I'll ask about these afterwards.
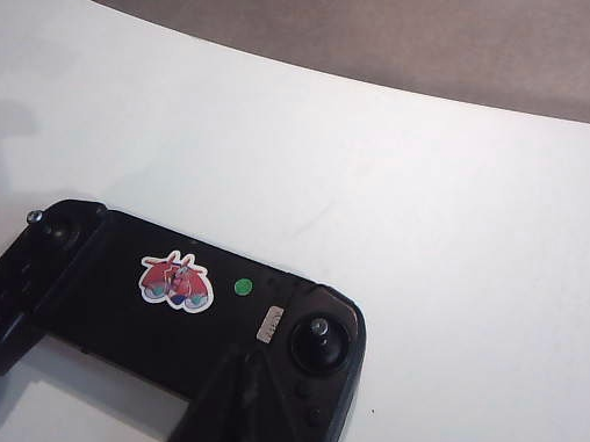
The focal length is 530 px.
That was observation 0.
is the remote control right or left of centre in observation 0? Left
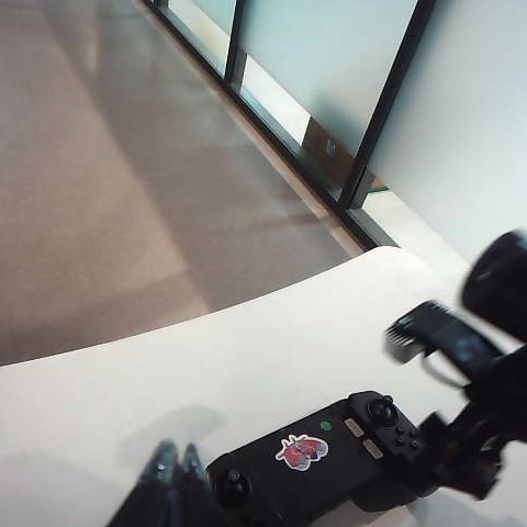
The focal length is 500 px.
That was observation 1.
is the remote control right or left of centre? Right
